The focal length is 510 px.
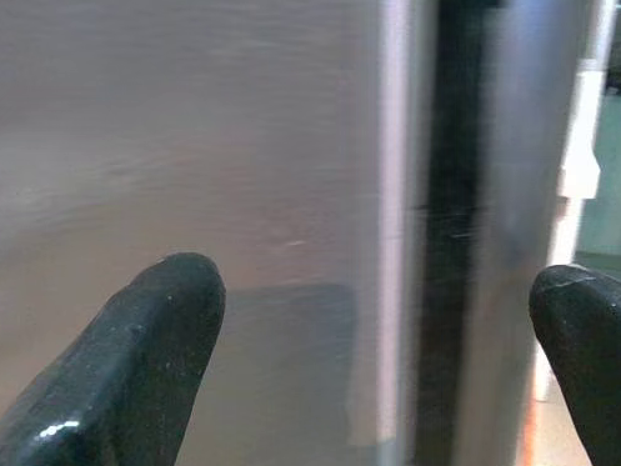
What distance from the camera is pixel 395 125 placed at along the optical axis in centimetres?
11.4

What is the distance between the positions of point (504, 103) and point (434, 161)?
0.064 feet

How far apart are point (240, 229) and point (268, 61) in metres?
0.046

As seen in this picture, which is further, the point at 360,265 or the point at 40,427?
the point at 360,265

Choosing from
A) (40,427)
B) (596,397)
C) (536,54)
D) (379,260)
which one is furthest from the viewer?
(379,260)

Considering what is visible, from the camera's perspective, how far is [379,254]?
0.426 ft

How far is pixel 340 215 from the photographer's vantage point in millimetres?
128

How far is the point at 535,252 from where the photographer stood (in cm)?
11.9

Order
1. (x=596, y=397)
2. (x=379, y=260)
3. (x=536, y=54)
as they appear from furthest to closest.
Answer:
(x=379, y=260), (x=536, y=54), (x=596, y=397)

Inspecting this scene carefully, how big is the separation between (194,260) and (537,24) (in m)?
0.083

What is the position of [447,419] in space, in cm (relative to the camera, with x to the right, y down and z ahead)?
(3.9, 5.3, 14.3)

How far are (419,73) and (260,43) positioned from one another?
36 mm

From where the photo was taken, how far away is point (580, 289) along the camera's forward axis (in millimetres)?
84

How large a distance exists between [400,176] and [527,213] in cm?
3.1

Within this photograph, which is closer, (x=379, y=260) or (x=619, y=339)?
(x=619, y=339)

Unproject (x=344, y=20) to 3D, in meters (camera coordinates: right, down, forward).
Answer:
(0.007, -0.045, 0.107)

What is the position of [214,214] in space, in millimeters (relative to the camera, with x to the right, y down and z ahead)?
(-26, -5, 141)

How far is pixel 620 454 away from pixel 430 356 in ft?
0.216

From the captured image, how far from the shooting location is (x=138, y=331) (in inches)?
2.71

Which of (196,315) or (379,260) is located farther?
(379,260)

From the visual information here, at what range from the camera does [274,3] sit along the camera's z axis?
109 millimetres

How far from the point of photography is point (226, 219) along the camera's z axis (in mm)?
140

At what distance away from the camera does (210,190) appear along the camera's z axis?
0.452 feet
